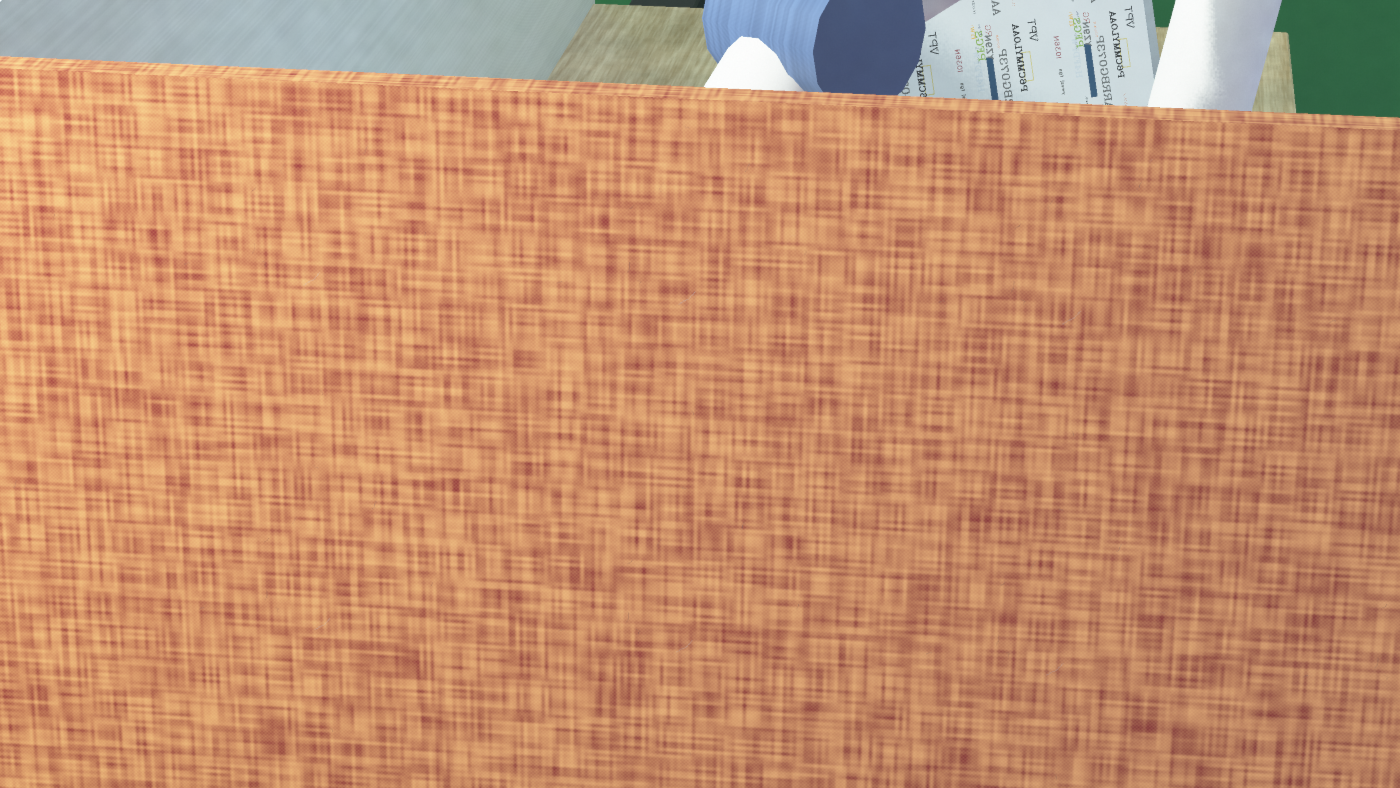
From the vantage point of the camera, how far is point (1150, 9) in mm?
3015

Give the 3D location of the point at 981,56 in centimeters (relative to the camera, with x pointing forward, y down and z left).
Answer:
(294.1, -27.6, -23.0)

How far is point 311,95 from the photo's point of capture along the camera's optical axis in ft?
5.402

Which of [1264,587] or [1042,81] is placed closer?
[1264,587]

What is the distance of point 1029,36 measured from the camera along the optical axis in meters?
2.961

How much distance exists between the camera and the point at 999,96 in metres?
2.948

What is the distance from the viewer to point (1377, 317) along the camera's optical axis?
1.620m

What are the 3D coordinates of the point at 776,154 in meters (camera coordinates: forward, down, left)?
(1.628, -0.109, -0.035)

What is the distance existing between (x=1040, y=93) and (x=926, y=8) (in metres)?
1.050

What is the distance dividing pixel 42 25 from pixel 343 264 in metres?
0.244

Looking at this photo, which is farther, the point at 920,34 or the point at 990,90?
the point at 990,90

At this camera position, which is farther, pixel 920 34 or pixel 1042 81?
pixel 1042 81

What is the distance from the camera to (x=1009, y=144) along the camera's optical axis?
63.50 inches

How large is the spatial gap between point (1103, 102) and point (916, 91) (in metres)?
0.179

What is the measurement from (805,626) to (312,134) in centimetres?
32.9

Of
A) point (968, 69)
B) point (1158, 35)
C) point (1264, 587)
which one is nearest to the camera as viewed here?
point (1264, 587)

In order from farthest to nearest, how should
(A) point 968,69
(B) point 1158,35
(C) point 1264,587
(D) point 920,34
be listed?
(B) point 1158,35
(A) point 968,69
(D) point 920,34
(C) point 1264,587

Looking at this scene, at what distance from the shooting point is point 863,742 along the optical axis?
172.7 cm

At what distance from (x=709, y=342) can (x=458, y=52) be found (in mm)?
1298

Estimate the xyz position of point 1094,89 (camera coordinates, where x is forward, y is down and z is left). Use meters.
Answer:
(2.989, -0.253, -0.328)

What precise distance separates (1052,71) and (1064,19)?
0.045 meters

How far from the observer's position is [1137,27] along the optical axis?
9.869 feet

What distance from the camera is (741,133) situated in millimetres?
1627
